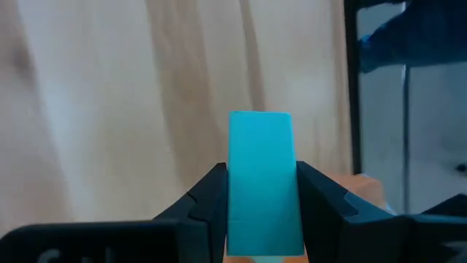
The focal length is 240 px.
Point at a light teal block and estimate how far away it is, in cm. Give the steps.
Pixel: (263, 223)
Edge pixels: (229, 184), (296, 184)
Apparent size = 296 - 229 = 67 px
Real size ≈ 2.6 cm
Depth = focal length · real size / apparent size = 240 · 2.6 / 67 = 9.3 cm
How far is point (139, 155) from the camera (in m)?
0.212
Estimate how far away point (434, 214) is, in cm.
41.3
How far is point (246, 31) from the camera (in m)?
0.241
